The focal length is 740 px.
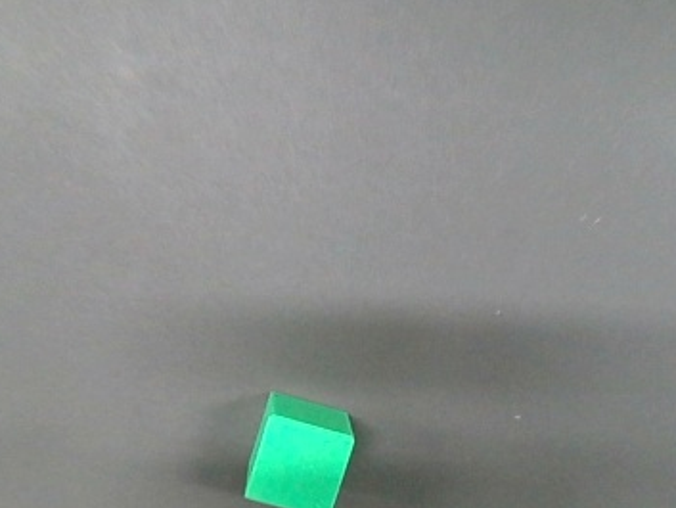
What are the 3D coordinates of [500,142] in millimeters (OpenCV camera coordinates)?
(65, -44, 305)

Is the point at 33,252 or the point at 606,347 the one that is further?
the point at 606,347

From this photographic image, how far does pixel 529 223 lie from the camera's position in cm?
30.9

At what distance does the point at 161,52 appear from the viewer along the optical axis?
291 mm

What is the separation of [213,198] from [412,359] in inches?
4.17

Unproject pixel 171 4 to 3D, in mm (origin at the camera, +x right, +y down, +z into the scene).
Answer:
(-65, -96, 289)

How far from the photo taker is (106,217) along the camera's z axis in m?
0.30

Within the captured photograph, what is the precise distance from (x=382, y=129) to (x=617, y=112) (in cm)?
9.5

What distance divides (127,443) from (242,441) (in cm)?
4.9

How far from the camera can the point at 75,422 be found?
302 mm

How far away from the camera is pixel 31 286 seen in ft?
0.97

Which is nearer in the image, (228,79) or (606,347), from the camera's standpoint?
(228,79)

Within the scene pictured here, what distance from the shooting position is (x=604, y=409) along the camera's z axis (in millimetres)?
319

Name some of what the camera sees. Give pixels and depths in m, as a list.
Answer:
- green cube (299, 455): 0.276 m

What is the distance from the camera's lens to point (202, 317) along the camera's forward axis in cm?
30.4

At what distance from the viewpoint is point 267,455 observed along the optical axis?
0.28 metres

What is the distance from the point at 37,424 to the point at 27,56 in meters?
0.15
